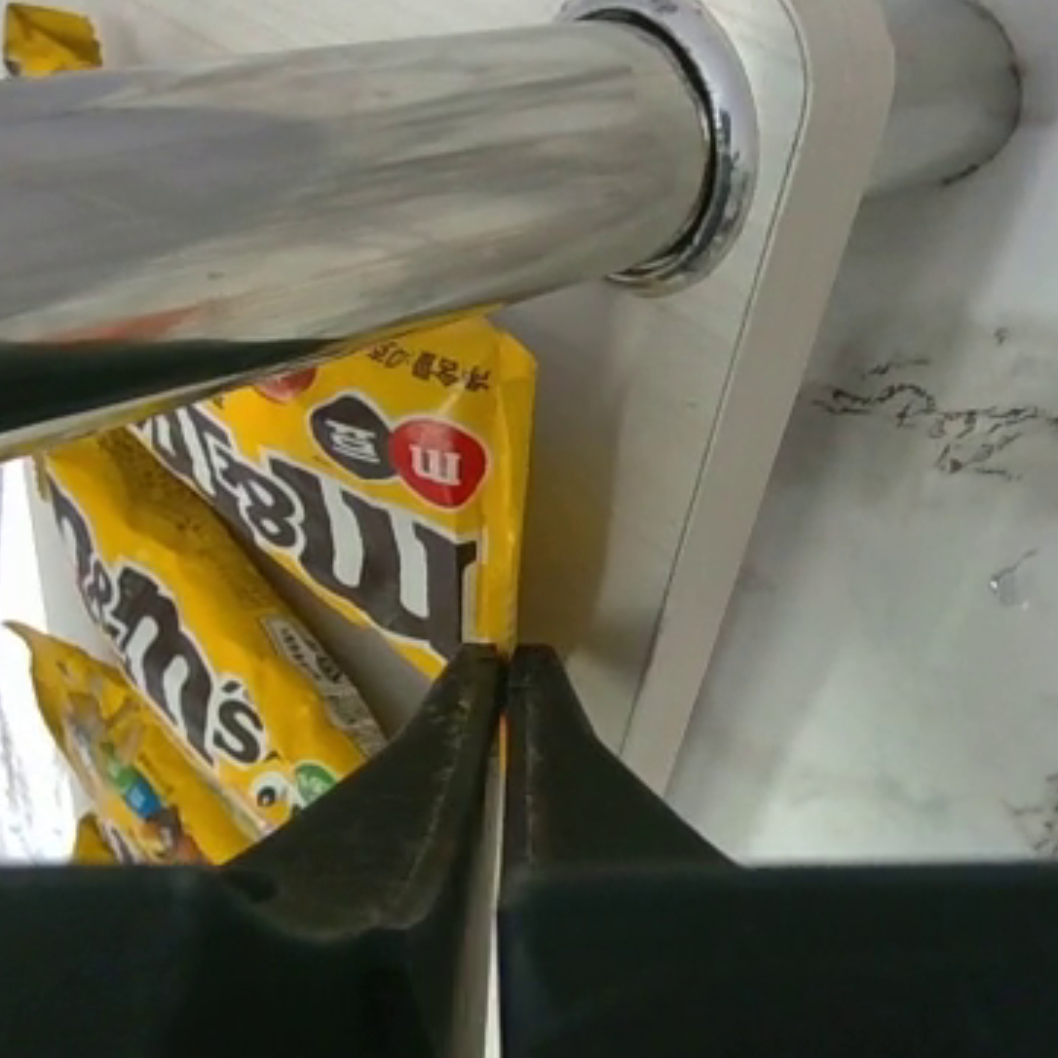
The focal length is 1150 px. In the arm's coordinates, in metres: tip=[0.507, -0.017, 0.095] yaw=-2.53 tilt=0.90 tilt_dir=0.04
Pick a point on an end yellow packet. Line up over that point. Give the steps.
End yellow packet: pixel (378, 501)
Spot straight below the gripper: (842, 503)
Offset right in the picture ≈ -0.014 m
Offset up in the picture ≈ 0.022 m
Picture right, in the arm's axes = (cos(yaw), sin(yaw)) = (cos(-2.53), sin(-2.53)) = (-0.819, -0.574)
Picture up, in the arm's axes = (-sin(yaw), cos(yaw)) = (0.574, -0.819)
Move = offset right × picture right + offset up × picture up = -0.014 × (-0.819, -0.574) + 0.022 × (0.574, -0.819) = (0.024, -0.010) m
Target = tip + move = (0.507, -0.017) + (0.024, -0.010) = (0.531, -0.027) m
Distance to move = √(0.024² + (-0.010)²) = 0.026 m
Lined up to begin with (within 0.02 m)? 0.026 ≥ 0.02, so no
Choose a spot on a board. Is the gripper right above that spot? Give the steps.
Board: pixel (737, 398)
Spot straight below the gripper: (842, 503)
Offset right in the picture ≈ 0.025 m (as if seen from straight overhead; perspective puts the point's pixel left of the landing spot)
Offset up in the picture ≈ 0.040 m
Picture right, in the arm's axes = (cos(yaw), sin(yaw)) = (cos(-2.53), sin(-2.53)) = (-0.819, -0.574)
Picture up, in the arm's axes = (-sin(yaw), cos(yaw)) = (0.574, -0.819)
Move = offset right × picture right + offset up × picture up = 0.025 × (-0.819, -0.574) + 0.040 × (0.574, -0.819) = (0.002, -0.047) m
Target = tip + move = (0.507, -0.017) + (0.002, -0.047) = (0.509, -0.064) m
Distance to move = √(0.002² + (-0.047)²) = 0.047 m
Lined up (within 0.02 m)? 0.047 ≥ 0.02, so no
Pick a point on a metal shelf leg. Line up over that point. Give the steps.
Metal shelf leg: pixel (200, 150)
Spot straight below the gripper: (842, 503)
Offset right in the picture ≈ 0.020 m (as if seen from straight overhead; perspective puts the point's pixel left of the landing spot)
Offset up in the picture ≈ 0.070 m
Picture right, in the arm's axes = (cos(yaw), sin(yaw)) = (cos(-2.53), sin(-2.53)) = (-0.819, -0.574)
Picture up, in the arm's axes = (-sin(yaw), cos(yaw)) = (0.574, -0.819)
Move = offset right × picture right + offset up × picture up = 0.020 × (-0.819, -0.574) + 0.070 × (0.574, -0.819) = (0.024, -0.069) m
Target = tip + move = (0.507, -0.017) + (0.024, -0.069) = (0.531, -0.086) m
Distance to move = √(0.024² + (-0.069)²) = 0.073 m
Lined up to begin with (within 0.02 m)? 0.073 ≥ 0.02, so no
